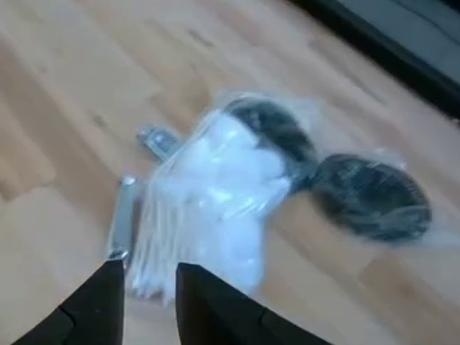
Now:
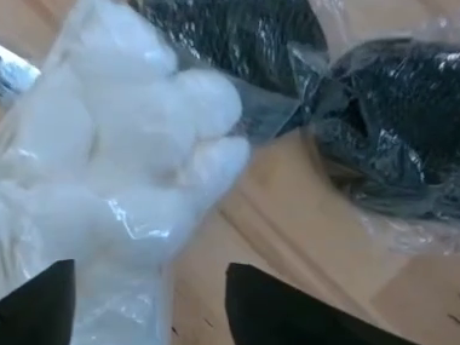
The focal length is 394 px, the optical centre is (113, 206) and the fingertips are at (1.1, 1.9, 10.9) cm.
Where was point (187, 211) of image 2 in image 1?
[267, 201]
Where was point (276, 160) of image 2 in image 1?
[298, 202]
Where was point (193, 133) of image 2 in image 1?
[264, 174]
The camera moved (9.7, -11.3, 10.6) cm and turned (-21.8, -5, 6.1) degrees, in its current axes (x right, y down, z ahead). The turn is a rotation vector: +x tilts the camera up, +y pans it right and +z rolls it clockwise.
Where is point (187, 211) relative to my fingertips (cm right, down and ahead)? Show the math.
Same point in image 1: (267, 201)
Lens distortion: small
With the camera's turn undone = (267, 201) rotated by (21.8, 5, -6.1) degrees = (315, 18)
Parallax in y = 18 - 211 = -193 px
Pixels from centre = 18 - 206 = -188 px
Depth = (focal length * move down - pixels from centre * move ahead) / parallax = (394 * (-11.3) - (-188) * 10.6) / (-193) = (-4452.2 - (-1992.8)) / (-193) = -2459.4 / (-193) = 12.7 cm
Right of the camera = (x - centre x) * depth / focal length = (187 - 113) * 12.7 / 394 = 2.4 cm
Down from the camera = (y - centre y) * depth / focal length = (211 - 206) * 12.7 / 394 = 0.2 cm
From the fingertips = (right, down, depth) - fingertips = (2.4, 0.2, 12.7) - (1.1, 1.9, 10.9) = (1.3, -1.7, 1.8) cm
Between the fingers? no
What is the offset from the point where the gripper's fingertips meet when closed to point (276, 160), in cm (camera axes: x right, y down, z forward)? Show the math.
Same point in image 1: (298, 202)
Lens distortion: small
With the camera's turn undone = (298, 202) rotated by (21.8, 5, -6.1) degrees = (352, 14)
Parallax in y = 14 - 160 = -146 px
Pixels from centre = 14 - 206 = -192 px
Depth = (focal length * move down - pixels from centre * move ahead) / parallax = (394 * (-11.3) - (-192) * 10.6) / (-146) = (-4452.2 - (-2035.2)) / (-146) = -2417 / (-146) = 16.6 cm
Right of the camera = (x - centre x) * depth / focal length = (276 - 113) * 16.6 / 394 = 6.9 cm
Down from the camera = (y - centre y) * depth / focal length = (160 - 206) * 16.6 / 394 = -1.9 cm
From the fingertips = (right, down, depth) - fingertips = (6.9, -1.9, 16.6) - (1.1, 1.9, 10.9) = (5.8, -3.8, 5.7) cm
Between the fingers? no
